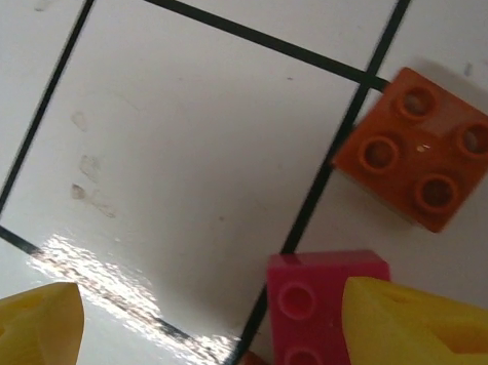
- Suppose a pointer is wrongly resting on the pink brick at <307, 281> instead of the orange lego at <423, 148>. To fix it, should it slide left or right in the picture?
= right
- To pass between the pink brick at <307, 281> and the orange lego at <423, 148> without going around either, which side of the pink brick at <307, 281> should the fingers skim past, left or right?
= right
